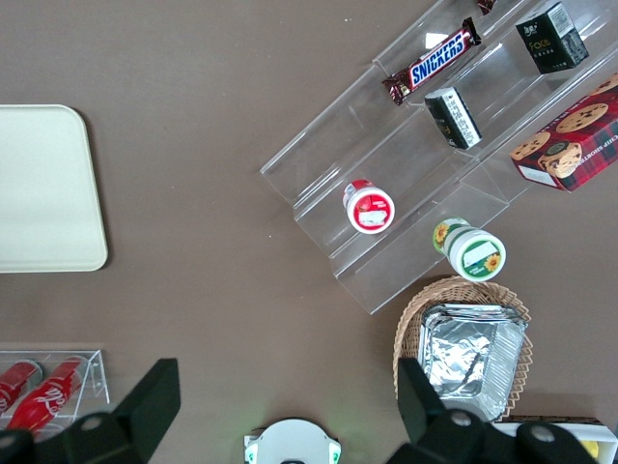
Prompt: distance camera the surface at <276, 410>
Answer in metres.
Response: Maybe 0.713 metres.

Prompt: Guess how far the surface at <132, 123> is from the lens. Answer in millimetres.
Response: I'd estimate 556 millimetres.

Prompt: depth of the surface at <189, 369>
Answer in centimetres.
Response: Approximately 69.1 centimetres.

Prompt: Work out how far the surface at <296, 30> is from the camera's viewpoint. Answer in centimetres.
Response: Looks like 52.6 centimetres.

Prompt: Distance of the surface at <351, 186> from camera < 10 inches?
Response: no

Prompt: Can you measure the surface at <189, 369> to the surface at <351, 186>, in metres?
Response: About 0.473 metres apart.

